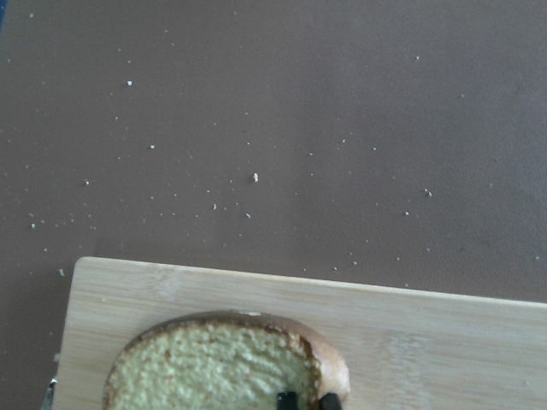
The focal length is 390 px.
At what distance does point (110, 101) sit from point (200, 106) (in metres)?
0.058

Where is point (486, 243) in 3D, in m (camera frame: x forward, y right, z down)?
(0.178, 0.096, 0.018)

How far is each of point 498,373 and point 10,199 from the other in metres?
0.271

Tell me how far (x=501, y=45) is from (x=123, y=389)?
0.232m

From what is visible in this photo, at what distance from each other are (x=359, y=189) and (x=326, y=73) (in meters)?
0.065

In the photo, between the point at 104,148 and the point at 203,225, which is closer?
the point at 203,225

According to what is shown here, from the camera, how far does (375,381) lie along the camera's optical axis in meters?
0.164

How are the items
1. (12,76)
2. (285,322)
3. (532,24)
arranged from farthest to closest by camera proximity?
(12,76), (532,24), (285,322)

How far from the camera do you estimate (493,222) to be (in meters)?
0.179

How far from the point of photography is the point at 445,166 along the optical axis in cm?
18.8

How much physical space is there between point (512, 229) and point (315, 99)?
11.2 centimetres

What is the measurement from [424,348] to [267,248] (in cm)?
8.4

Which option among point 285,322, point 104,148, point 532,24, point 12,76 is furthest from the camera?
point 12,76

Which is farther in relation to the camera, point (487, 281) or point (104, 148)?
point (104, 148)

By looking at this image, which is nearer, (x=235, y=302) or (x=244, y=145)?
(x=235, y=302)

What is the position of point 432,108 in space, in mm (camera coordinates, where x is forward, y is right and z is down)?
(193, 78, -47)

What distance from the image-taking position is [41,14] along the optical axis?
0.256 metres

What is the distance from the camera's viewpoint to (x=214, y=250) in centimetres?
20.5

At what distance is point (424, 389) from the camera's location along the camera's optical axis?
6.29 inches

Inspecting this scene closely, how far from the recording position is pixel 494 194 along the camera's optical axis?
181 mm

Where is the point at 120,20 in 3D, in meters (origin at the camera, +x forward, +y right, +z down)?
(0.241, -0.094, -0.113)

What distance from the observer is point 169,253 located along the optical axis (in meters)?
0.210

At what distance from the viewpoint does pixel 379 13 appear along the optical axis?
207 millimetres
